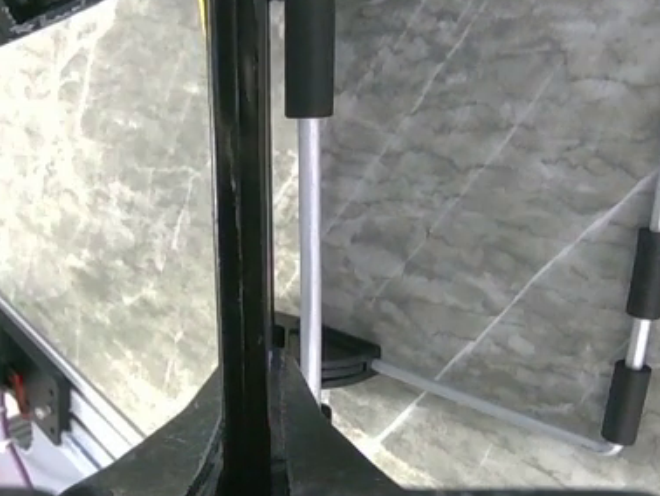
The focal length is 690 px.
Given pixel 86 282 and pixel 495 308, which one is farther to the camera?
pixel 86 282

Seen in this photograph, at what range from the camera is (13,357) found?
1.792ft

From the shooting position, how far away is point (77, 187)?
42.9 centimetres

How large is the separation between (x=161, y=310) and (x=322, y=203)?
15.3 cm

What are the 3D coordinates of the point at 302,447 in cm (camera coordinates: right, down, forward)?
(-0.4, 2.7, 9.0)

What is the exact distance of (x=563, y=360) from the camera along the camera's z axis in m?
0.24

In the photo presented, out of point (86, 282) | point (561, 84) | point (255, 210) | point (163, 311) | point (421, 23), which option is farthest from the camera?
point (86, 282)

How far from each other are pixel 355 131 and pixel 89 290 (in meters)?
0.26

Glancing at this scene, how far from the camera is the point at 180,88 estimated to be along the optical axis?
33.7cm

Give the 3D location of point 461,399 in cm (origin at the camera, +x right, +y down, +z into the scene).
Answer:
(5.1, 5.9, 26.8)

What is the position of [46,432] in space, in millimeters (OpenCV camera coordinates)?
(-232, 150, 538)

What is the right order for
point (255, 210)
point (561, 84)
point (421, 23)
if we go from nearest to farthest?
1. point (255, 210)
2. point (561, 84)
3. point (421, 23)

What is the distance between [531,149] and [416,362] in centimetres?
9.9

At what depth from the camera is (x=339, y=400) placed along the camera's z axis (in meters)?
0.32

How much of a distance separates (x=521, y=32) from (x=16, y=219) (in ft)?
1.35

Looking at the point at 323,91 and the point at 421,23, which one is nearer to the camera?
the point at 323,91

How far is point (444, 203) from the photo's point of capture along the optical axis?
25.3 centimetres

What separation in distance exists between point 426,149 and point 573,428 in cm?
11.1

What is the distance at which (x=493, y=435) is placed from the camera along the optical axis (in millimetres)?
263

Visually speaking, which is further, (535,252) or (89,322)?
(89,322)

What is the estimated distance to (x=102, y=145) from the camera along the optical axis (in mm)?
398

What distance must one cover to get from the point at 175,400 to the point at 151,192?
0.13 metres

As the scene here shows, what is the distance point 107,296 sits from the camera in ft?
1.43
